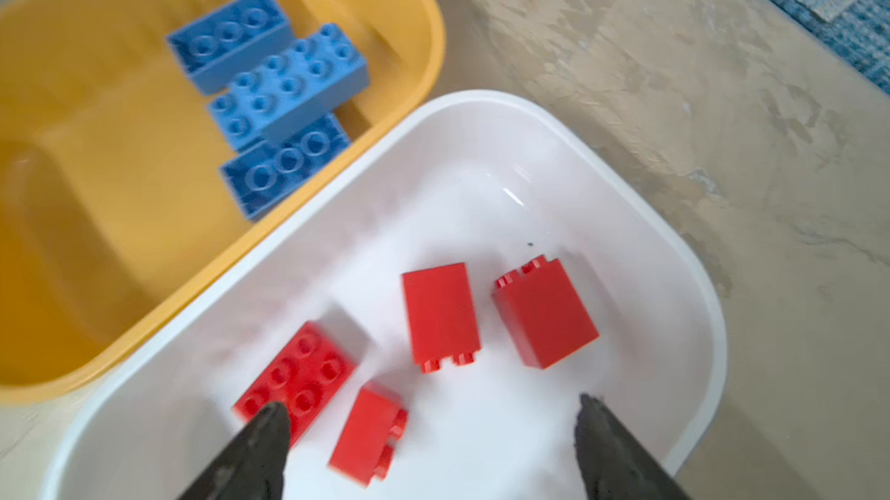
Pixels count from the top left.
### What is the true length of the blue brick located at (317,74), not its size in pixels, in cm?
8.3 cm

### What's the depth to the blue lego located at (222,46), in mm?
245 mm

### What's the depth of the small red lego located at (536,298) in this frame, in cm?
19.9 cm

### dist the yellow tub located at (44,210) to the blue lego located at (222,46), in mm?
127 mm

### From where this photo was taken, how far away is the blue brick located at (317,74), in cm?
20.8 cm

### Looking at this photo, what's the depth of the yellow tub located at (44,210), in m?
0.228 m

